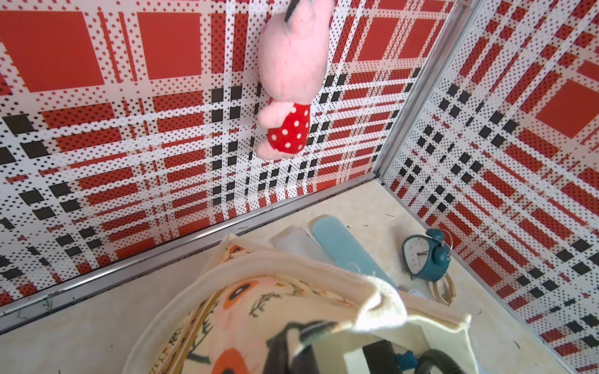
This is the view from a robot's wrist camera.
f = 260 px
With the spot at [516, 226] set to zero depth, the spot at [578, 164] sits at -98 mm.
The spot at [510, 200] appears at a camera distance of 602 mm.
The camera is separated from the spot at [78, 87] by 290 mm.
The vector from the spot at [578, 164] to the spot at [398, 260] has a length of 356 mm.
